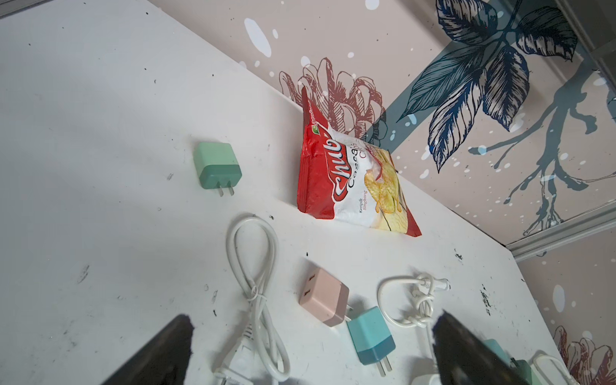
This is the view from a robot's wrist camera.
Looking at this photo, what's the depth of the surface at column 519, row 16? Use a full sentence.
Relative to the camera, the surface at column 519, row 16 sits at a depth of 0.399 meters.
Looking at this photo, what's the depth of the surface at column 197, row 300? Use a full sentence.
Relative to the camera, the surface at column 197, row 300 sits at a depth of 0.233 meters.
Looking at this photo, what's the depth of the surface at column 177, row 52? Use a full sentence.
Relative to the camera, the surface at column 177, row 52 sits at a depth of 0.373 meters.
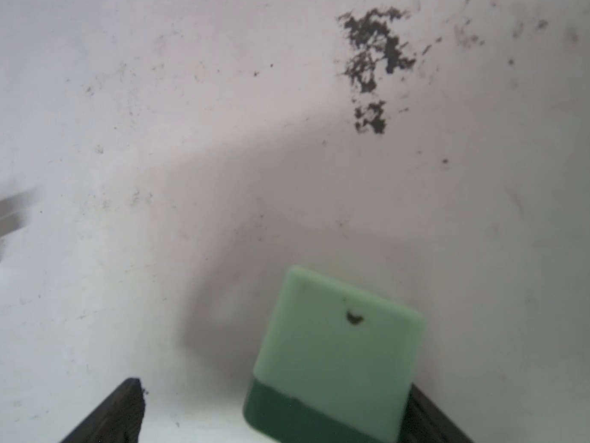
Looking at this photo, what's the depth of the surface at column 123, row 171? Use a full sentence.
Relative to the camera, the surface at column 123, row 171 sits at a depth of 0.119 meters.
Looking at this photo, what's the depth of the surface at column 192, row 138? Use a full sentence.
Relative to the camera, the surface at column 192, row 138 sits at a depth of 0.118 meters.
Looking at this photo, what's the depth of the surface at column 175, row 88? Use a full sentence.
Relative to the camera, the surface at column 175, row 88 sits at a depth of 0.121 meters.
